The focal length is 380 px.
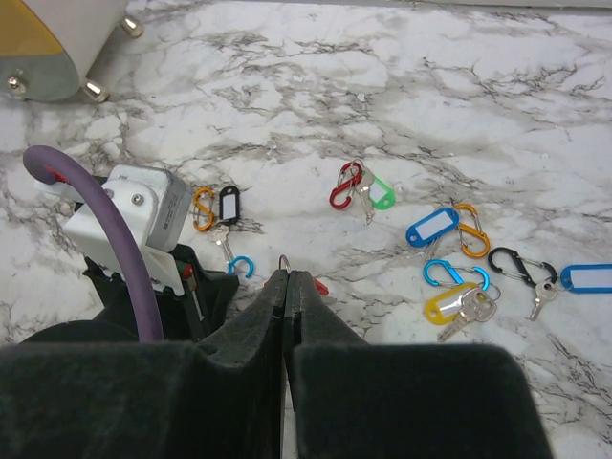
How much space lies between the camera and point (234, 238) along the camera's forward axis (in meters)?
0.38

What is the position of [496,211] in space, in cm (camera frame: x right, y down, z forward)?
(16.5, -1.7, 32.7)

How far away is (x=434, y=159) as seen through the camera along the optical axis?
362mm

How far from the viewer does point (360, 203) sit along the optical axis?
36.2cm

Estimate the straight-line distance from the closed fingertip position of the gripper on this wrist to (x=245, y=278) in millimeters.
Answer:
218

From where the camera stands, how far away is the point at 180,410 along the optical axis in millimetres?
31

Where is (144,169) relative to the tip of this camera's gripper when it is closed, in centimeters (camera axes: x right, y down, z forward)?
(-8.0, -5.1, 5.1)

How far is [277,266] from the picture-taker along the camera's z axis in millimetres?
356

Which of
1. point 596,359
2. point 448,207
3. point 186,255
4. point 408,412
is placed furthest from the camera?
point 448,207

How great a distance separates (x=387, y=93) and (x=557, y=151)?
0.17 m

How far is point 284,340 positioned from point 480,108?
0.37 meters

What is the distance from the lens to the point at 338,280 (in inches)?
13.23

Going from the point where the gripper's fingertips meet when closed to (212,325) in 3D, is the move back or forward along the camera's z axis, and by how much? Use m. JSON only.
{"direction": "forward", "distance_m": 0.158}

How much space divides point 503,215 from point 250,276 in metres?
0.23

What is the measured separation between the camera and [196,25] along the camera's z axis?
1.777ft

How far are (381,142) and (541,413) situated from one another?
26.7 cm

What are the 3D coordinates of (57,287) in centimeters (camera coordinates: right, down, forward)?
(-27.4, 6.1, 40.8)

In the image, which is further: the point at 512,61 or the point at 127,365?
the point at 512,61

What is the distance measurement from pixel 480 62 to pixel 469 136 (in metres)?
0.10

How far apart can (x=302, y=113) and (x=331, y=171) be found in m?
0.09

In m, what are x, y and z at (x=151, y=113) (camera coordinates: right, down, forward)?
(-0.203, -0.153, 0.486)

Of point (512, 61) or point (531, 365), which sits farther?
point (512, 61)

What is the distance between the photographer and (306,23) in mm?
488

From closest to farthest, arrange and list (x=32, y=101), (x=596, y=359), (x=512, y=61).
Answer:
1. (x=596, y=359)
2. (x=512, y=61)
3. (x=32, y=101)

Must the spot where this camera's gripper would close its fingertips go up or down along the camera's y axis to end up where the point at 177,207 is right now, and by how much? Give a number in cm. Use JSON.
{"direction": "up", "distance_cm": 3.1}

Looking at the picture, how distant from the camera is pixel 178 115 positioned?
1.550ft

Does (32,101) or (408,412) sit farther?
(32,101)
